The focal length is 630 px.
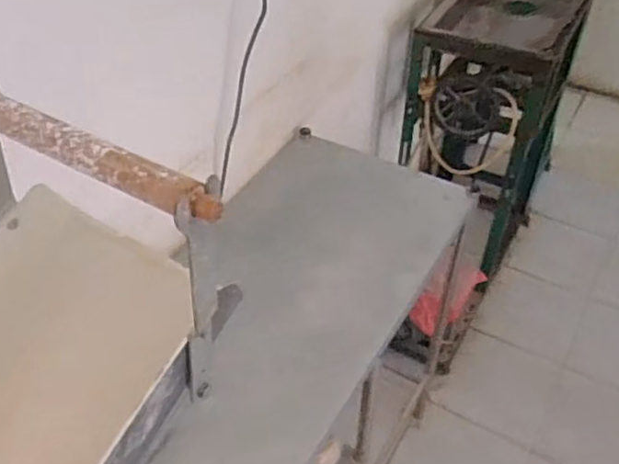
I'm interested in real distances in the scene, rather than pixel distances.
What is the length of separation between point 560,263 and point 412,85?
3.383 ft

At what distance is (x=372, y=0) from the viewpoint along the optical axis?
1.463 meters

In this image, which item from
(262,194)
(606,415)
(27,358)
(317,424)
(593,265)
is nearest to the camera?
(27,358)

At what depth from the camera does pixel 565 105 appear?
2.679m

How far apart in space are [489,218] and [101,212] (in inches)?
55.51

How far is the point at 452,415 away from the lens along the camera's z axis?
5.672 ft

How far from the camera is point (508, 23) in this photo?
1719 mm

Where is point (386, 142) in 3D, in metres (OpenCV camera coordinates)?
(0.224, -0.260, 1.865)

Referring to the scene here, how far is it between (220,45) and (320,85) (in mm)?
443

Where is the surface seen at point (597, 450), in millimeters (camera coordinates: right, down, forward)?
(860, 655, 1951)

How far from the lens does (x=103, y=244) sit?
1.994ft

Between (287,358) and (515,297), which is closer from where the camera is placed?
(287,358)

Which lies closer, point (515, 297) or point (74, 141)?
point (74, 141)

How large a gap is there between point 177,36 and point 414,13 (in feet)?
3.080

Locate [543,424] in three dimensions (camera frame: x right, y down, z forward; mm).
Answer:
(751, 619, 2089)

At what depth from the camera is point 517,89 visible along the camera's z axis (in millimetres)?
1542

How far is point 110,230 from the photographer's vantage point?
0.614 metres

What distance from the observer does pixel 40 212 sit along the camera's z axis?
0.595 metres

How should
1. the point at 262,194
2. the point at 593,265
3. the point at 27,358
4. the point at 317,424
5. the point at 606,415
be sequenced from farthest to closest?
1. the point at 593,265
2. the point at 606,415
3. the point at 262,194
4. the point at 317,424
5. the point at 27,358

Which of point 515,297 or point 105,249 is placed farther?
point 515,297

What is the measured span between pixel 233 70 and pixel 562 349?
1.703 m

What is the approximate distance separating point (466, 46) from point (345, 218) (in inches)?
25.25

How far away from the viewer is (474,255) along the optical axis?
1.872 metres
